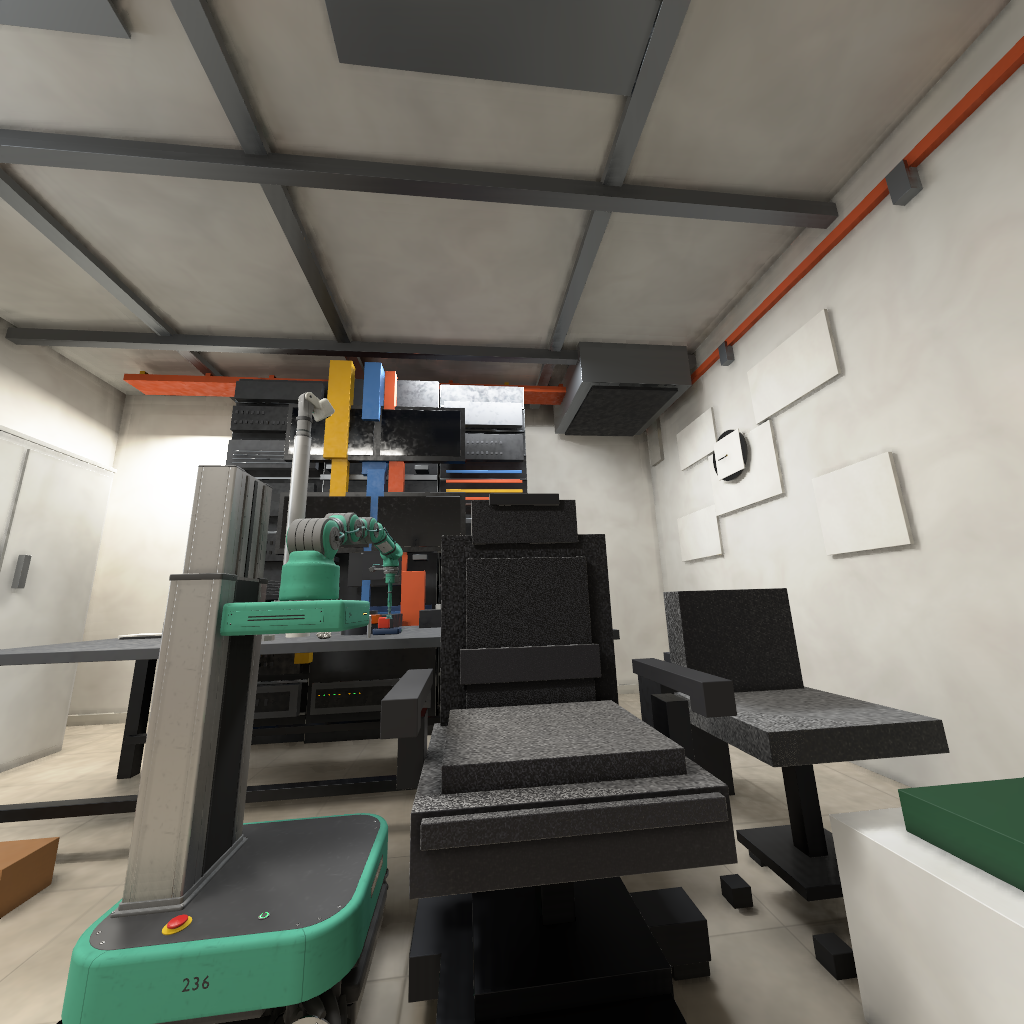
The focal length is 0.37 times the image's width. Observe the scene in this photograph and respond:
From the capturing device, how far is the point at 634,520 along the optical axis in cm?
430.6

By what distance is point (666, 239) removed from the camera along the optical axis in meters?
2.466

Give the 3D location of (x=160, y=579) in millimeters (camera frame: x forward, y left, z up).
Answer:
(3686, 3173, -609)

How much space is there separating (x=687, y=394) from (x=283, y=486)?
3478 millimetres

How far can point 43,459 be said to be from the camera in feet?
8.580

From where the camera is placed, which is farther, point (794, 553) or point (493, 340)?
point (493, 340)

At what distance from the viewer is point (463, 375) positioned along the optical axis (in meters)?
3.864

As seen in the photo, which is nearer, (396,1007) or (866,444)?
(396,1007)

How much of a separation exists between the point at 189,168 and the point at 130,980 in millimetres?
2785

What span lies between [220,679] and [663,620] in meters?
3.879

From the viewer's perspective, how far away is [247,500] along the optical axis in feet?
3.777

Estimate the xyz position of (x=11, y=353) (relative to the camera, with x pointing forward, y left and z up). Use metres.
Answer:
(3.001, 3.679, 1.165)

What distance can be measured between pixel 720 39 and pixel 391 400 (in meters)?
2.515

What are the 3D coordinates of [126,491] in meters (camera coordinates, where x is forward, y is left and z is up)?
(3.818, 3.606, 0.192)

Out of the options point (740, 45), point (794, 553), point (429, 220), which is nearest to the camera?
point (740, 45)

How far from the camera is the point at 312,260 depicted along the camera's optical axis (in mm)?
2466

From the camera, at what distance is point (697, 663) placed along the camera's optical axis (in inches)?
57.54

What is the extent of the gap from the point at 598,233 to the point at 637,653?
11.471 feet

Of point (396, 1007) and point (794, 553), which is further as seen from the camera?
point (794, 553)

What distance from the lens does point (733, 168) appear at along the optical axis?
6.788ft

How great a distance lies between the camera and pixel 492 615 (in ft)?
4.246

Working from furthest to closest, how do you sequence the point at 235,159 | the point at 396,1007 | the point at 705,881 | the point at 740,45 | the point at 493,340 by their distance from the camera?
the point at 493,340
the point at 235,159
the point at 740,45
the point at 705,881
the point at 396,1007

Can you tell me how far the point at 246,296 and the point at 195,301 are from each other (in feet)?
1.237
